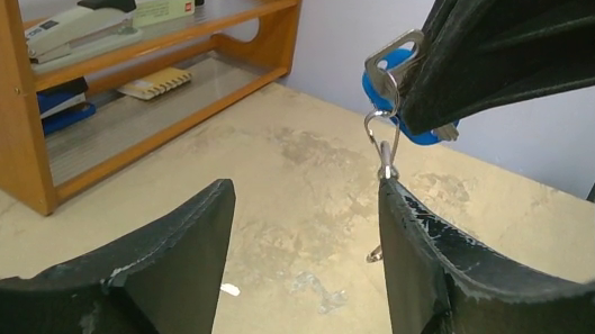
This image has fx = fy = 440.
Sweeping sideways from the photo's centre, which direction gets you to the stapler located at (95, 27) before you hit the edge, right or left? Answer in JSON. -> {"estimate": "left"}
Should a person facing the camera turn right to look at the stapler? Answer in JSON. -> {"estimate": "yes"}
